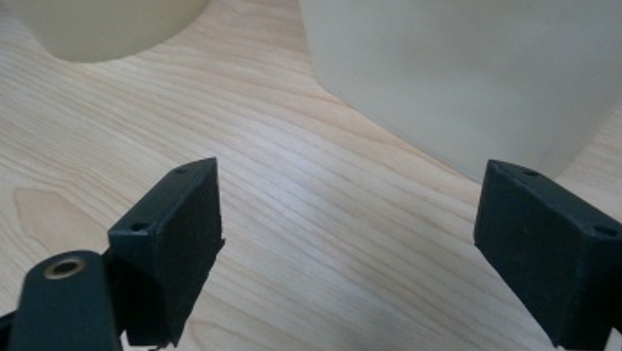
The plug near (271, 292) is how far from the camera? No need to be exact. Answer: Plug not visible.
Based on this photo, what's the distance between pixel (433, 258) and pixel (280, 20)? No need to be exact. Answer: 19 cm.
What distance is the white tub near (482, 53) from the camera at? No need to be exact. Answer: 12 cm.
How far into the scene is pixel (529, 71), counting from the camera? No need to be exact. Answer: 12 cm.
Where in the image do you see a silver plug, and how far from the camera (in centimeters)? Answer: Not in this picture.
